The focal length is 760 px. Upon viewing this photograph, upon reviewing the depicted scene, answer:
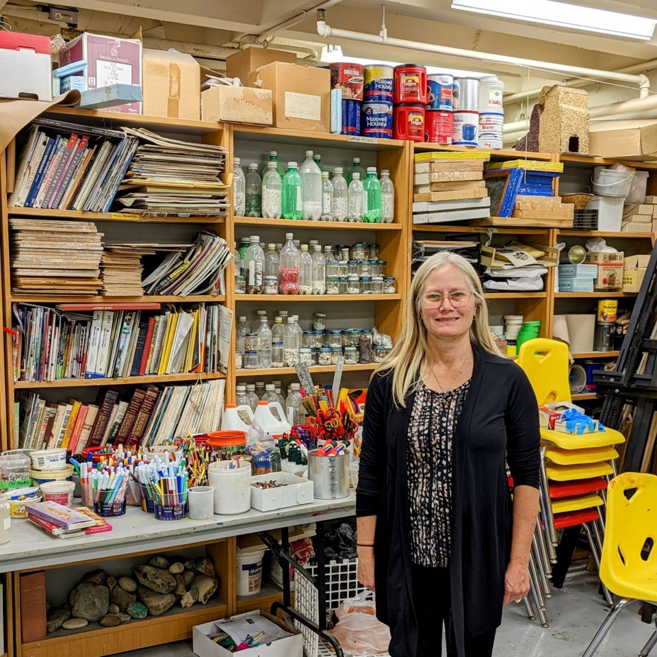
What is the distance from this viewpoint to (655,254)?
13.1 ft

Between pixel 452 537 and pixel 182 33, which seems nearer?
pixel 452 537

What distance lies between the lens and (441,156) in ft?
12.0

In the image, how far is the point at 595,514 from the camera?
367cm

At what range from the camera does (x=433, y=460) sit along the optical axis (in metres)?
1.95

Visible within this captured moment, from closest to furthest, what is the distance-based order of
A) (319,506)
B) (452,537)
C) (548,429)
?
(452,537) < (319,506) < (548,429)

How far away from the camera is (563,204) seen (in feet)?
13.3

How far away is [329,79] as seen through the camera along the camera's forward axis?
3.45m

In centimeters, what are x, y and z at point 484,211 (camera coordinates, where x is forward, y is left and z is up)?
(374, -77, 57)

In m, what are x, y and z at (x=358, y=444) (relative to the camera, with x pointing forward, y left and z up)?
(3.11, -0.12, -0.47)

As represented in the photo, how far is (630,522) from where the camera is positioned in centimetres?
270

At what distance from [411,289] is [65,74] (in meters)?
1.80

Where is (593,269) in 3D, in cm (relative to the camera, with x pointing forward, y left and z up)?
(438, -153, 34)

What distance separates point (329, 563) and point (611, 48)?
3600 millimetres

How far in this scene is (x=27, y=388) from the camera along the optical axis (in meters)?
3.05

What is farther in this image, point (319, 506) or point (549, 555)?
point (549, 555)

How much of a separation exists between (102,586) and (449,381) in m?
2.01

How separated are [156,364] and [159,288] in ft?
1.05

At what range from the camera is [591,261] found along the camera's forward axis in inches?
176

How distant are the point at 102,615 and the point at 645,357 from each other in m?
3.17

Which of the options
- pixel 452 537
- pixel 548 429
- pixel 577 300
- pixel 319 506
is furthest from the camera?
pixel 577 300

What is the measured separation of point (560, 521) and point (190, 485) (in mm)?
1884
